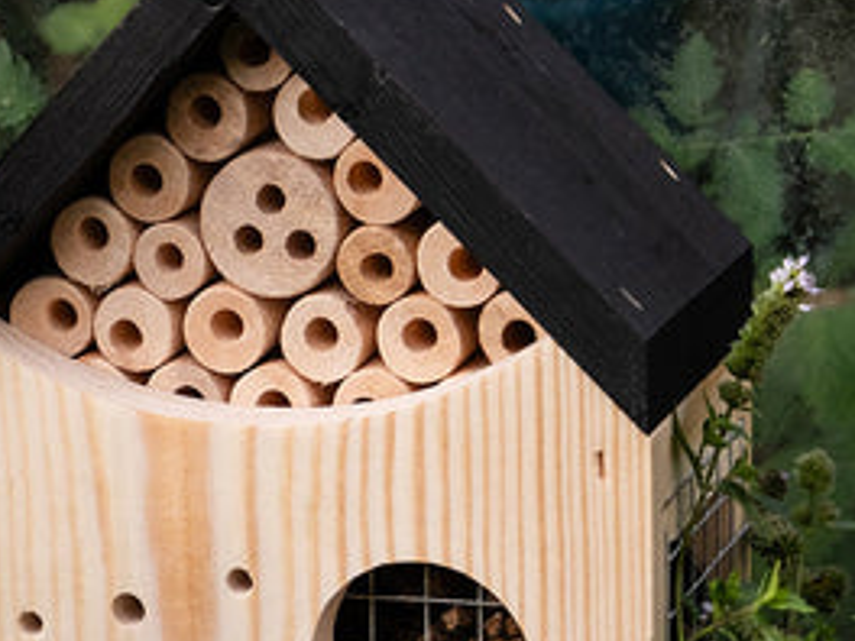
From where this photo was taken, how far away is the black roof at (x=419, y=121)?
approximately 83.1 centimeters

